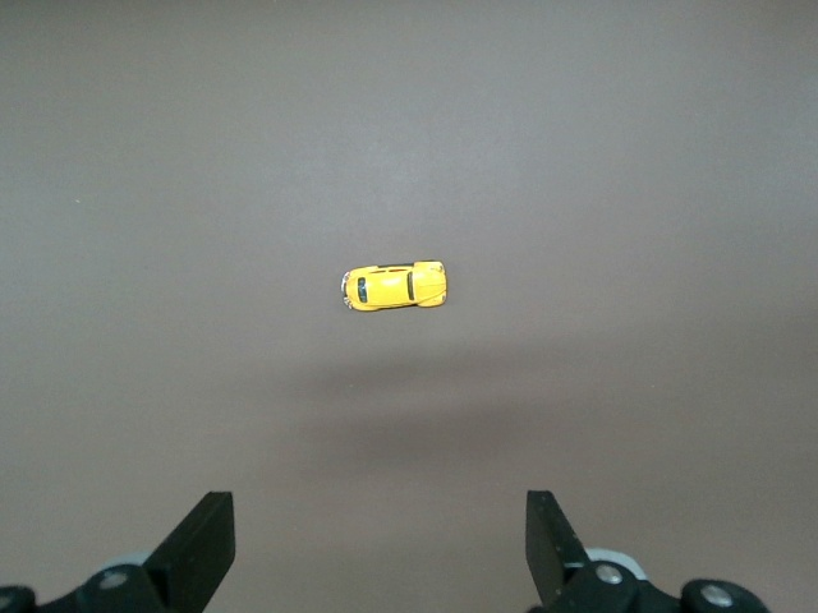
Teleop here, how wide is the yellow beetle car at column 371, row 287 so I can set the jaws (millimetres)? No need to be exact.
44 mm
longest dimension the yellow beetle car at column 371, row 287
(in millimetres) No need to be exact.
111 mm
